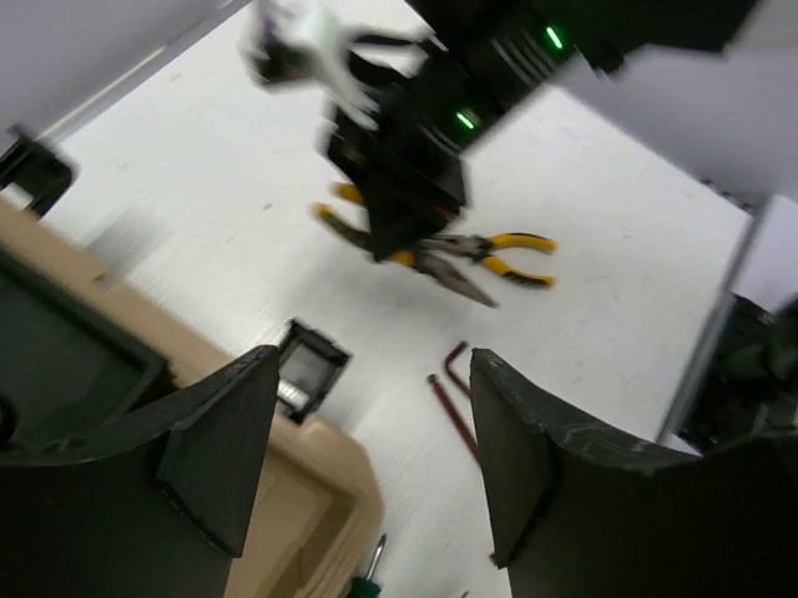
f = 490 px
Does the black latch seen at column 31, row 167 fall inside the right half of the frame? Answer in JSON.
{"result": "no"}
If columns are counted from the image's right edge, is the pliers seen at column 478, row 248's column number minus the black latch seen at column 31, row 167's negative or positive? Answer in JSON.
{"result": "negative"}
In 'the black latch seen at column 31, row 167 is ___ the camera than the pliers seen at column 478, row 248', which phrase, closer to or farther from, would make the sentence right? Answer in JSON.
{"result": "closer to"}
Consider two claims. First: the pliers seen at column 478, row 248 is farther from the lens than the black latch seen at column 31, row 167. Second: the black latch seen at column 31, row 167 is farther from the lens than the pliers seen at column 478, row 248. Which one is correct, the second claim or the first claim? Answer in JSON.
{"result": "the first claim"}
